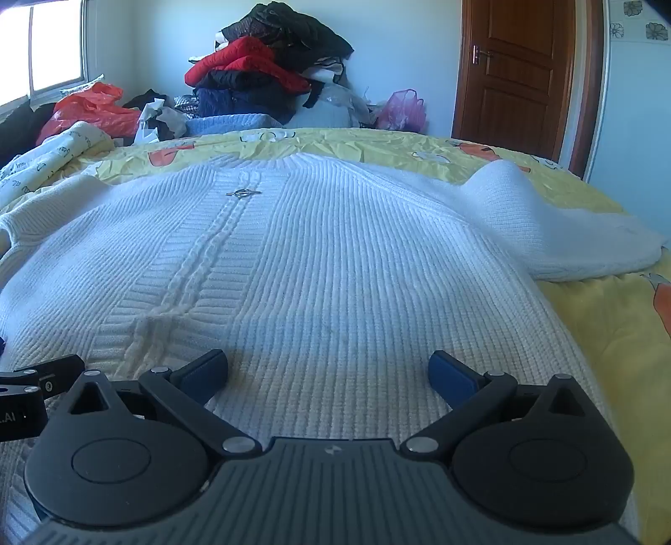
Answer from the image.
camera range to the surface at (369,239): 231mm.
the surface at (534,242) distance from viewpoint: 223mm.
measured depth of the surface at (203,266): 204mm.
